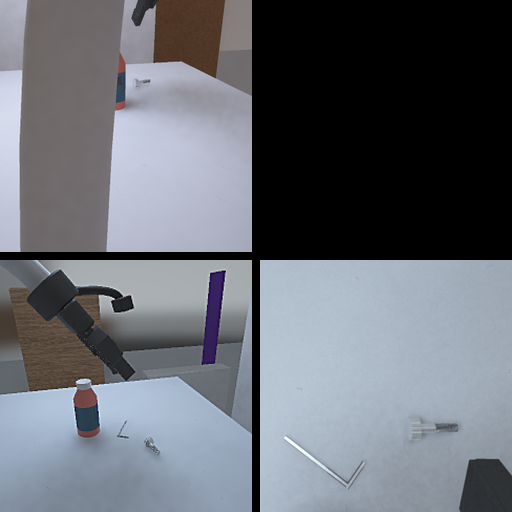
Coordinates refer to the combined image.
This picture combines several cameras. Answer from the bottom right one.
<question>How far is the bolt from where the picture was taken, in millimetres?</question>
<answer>233 millimeters</answer>
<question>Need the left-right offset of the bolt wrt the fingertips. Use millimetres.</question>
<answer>right 55 millimeters</answer>
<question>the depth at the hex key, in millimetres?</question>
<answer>236 millimeters</answer>
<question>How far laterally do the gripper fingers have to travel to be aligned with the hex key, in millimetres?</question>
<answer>left 21 millimeters</answer>
